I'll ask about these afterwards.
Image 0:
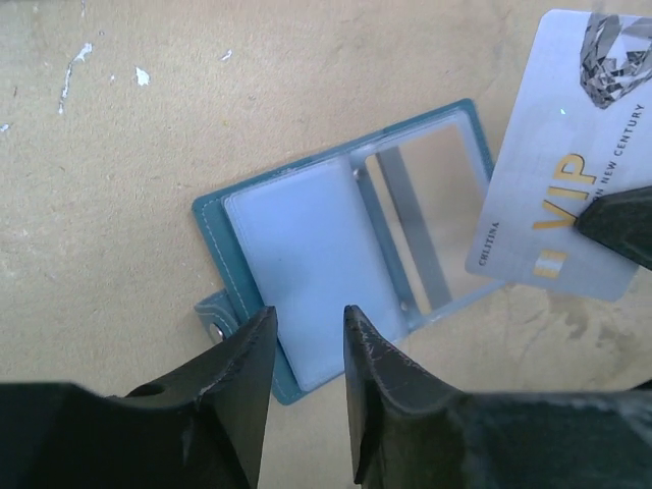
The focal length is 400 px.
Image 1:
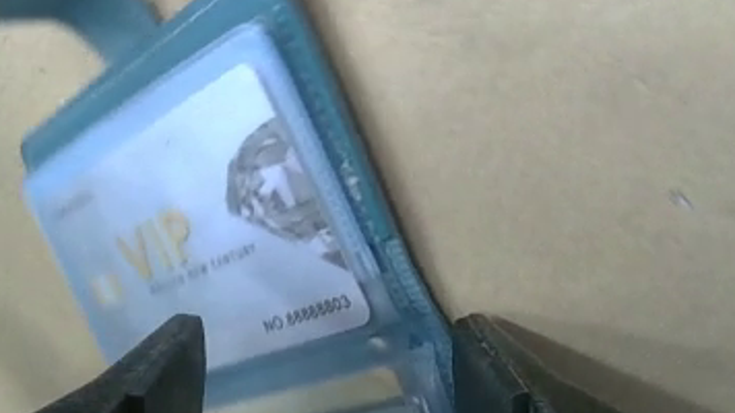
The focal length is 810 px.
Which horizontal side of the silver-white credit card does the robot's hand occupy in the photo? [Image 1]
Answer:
right
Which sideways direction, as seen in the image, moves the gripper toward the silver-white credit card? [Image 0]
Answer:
right
